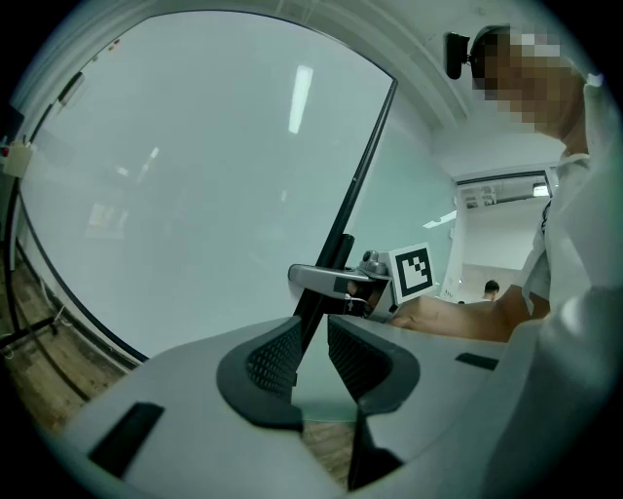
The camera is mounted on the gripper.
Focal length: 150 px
hey which is further back, the frame bar at x=356, y=185 or the spot at x=398, y=228 the spot at x=398, y=228
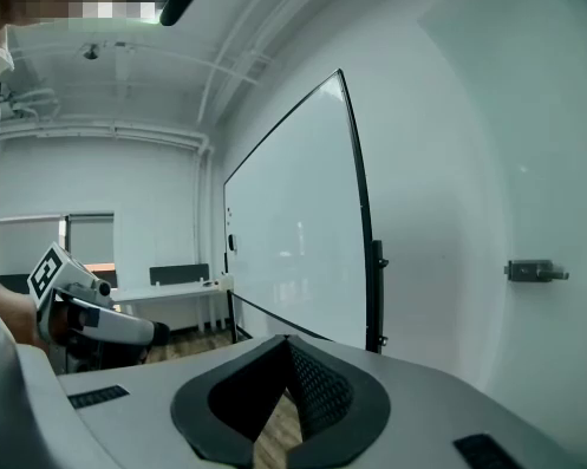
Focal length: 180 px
hey which is further back, the spot at x=426, y=191 or the spot at x=370, y=136 the spot at x=370, y=136
